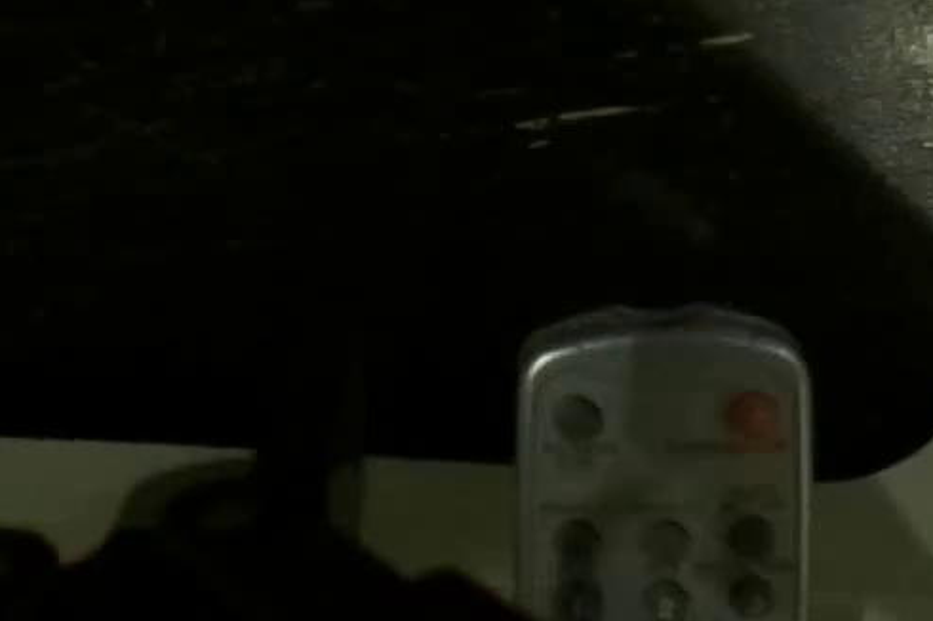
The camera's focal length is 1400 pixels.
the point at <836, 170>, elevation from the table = 0.0 cm
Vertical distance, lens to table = 27.7 cm
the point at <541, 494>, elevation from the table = 9.9 cm
